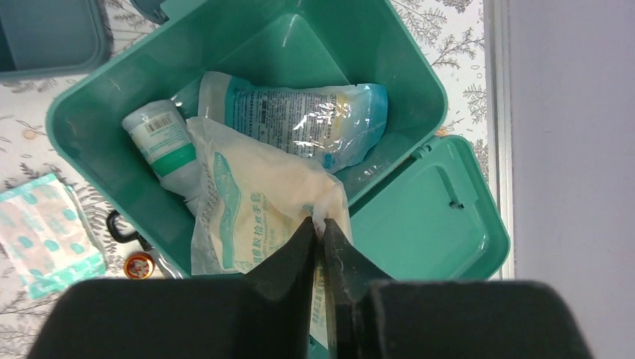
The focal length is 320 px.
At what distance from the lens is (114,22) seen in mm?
280

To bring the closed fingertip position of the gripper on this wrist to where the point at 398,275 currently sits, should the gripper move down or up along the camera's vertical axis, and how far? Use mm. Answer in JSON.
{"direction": "down", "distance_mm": 64}

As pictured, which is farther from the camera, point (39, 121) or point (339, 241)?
point (39, 121)

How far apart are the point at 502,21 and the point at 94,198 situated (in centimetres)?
47.6

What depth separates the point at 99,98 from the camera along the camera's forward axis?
199 millimetres

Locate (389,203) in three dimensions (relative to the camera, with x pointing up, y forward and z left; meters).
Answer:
(-0.015, 0.246, -0.052)

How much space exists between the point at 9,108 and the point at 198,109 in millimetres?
151

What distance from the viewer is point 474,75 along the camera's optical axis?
37.5 cm

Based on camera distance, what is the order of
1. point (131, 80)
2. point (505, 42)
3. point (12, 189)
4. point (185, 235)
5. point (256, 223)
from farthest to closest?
point (505, 42) → point (12, 189) → point (185, 235) → point (131, 80) → point (256, 223)

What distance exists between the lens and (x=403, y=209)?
26.6cm

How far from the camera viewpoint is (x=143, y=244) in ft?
0.993

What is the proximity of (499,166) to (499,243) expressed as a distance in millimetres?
132

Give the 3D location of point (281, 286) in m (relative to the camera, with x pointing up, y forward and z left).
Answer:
(-0.023, 0.072, 0.009)

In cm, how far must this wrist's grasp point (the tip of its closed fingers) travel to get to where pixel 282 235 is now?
2.2

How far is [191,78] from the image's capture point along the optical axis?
0.289 m

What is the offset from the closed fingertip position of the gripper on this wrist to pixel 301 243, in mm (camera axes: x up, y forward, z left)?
(-2, -43, 6)

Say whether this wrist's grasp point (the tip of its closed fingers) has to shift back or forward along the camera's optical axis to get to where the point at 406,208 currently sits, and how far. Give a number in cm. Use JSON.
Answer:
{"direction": "forward", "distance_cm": 11.7}

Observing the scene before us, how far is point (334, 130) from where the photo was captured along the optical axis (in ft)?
0.984

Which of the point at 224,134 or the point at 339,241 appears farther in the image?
the point at 224,134

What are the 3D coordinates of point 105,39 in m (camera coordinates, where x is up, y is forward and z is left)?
(0.126, 0.280, 0.188)

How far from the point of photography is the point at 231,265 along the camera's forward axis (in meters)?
0.172

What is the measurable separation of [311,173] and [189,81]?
203mm

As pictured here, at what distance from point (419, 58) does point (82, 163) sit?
22.1 cm

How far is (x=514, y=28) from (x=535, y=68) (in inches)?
2.16

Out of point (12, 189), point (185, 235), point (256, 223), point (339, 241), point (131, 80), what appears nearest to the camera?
point (339, 241)

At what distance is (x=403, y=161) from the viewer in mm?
239

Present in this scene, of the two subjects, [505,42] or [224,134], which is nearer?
[224,134]
